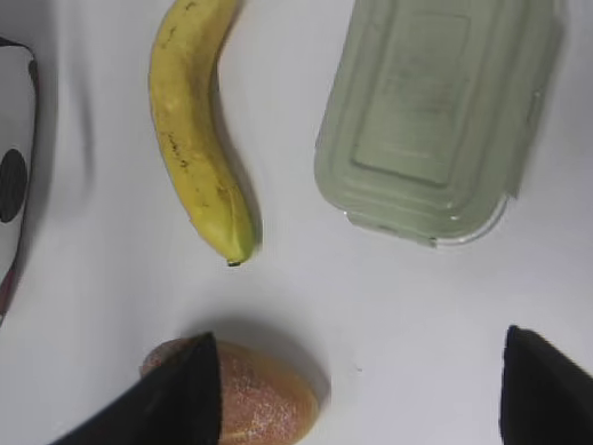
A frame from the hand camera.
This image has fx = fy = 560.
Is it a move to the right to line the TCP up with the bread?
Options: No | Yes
No

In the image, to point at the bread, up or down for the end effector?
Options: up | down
down

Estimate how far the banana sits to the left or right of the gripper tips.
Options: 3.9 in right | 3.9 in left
3.9 in left

